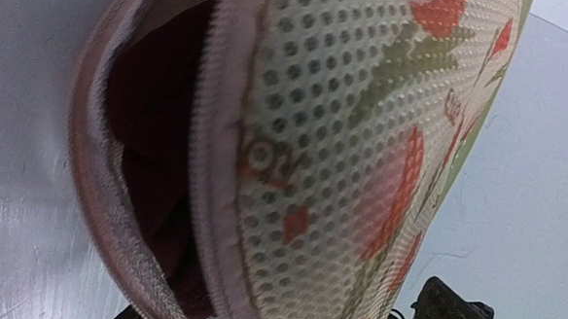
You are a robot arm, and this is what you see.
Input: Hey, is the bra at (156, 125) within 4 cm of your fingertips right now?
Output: Nope
